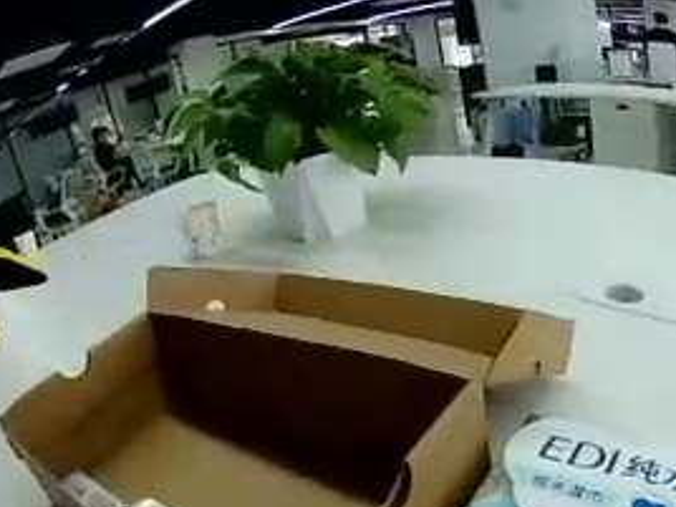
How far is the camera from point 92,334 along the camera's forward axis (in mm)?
662

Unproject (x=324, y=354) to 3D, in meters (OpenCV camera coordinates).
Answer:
(-0.008, 0.058, 0.301)

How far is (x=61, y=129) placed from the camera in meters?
5.756

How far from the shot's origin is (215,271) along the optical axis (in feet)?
1.585

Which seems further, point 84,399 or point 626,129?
point 626,129

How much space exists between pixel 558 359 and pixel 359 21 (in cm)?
686.4

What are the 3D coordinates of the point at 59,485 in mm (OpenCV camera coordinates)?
(-162, 123, 253)

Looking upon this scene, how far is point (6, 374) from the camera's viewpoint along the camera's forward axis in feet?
2.006

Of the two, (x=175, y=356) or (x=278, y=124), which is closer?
(x=175, y=356)

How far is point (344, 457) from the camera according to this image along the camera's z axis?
0.319 m

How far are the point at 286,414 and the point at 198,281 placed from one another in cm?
17.1

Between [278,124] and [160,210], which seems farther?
[160,210]

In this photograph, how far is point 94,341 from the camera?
631 millimetres

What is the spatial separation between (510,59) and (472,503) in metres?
5.579

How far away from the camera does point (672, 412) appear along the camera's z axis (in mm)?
303

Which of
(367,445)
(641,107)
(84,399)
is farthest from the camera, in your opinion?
(641,107)

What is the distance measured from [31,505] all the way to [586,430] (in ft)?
1.326

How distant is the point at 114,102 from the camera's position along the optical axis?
6.108 m

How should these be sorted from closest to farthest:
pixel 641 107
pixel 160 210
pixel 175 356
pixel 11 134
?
pixel 175 356
pixel 160 210
pixel 641 107
pixel 11 134

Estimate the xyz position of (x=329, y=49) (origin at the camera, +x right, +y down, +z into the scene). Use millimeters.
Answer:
(-12, -290, 707)

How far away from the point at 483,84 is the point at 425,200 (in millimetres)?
5053

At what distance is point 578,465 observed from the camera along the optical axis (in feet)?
0.658

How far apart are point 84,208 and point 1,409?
4712mm
